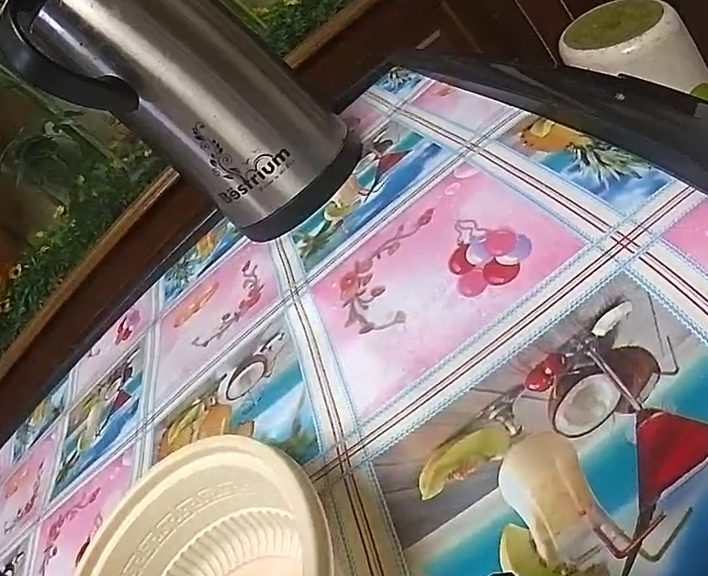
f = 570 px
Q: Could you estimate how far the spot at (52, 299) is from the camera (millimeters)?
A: 1208 millimeters from the camera.
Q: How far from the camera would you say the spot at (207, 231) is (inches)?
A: Somewhere near 22.9 inches.
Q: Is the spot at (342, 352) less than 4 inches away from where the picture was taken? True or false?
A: false
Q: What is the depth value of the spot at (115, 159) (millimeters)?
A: Around 1210 millimeters.
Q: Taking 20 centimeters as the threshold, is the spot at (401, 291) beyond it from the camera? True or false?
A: true
